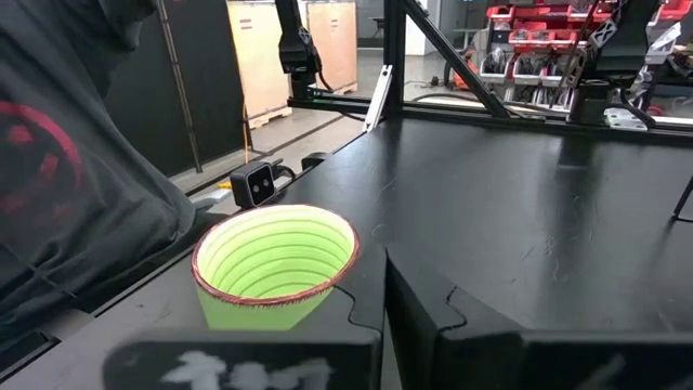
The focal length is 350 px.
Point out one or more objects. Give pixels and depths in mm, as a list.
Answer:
- mug (276,264): 230 mm

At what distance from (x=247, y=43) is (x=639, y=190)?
3104 millimetres

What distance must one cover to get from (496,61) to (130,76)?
226.7 cm

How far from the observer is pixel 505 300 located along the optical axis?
11.28 inches

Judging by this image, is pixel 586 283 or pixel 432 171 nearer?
pixel 586 283

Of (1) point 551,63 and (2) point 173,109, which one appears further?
(2) point 173,109

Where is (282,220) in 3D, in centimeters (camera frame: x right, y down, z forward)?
(-4.2, 1.6, 22.0)

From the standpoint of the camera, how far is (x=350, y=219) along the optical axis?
1.339ft

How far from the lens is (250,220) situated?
21.4cm

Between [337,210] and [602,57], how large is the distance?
1.574 ft

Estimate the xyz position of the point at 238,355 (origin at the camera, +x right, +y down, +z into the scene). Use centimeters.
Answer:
(-1.1, 1.6, 3.5)

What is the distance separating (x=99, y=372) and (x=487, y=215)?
0.384 metres

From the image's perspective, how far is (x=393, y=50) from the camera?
2.280 ft

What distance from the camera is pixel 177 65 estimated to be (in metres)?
2.439

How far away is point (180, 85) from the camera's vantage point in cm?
249.0

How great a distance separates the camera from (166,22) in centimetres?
231.7

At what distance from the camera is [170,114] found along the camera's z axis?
8.154 ft

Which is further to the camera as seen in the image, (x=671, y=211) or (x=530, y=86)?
(x=530, y=86)
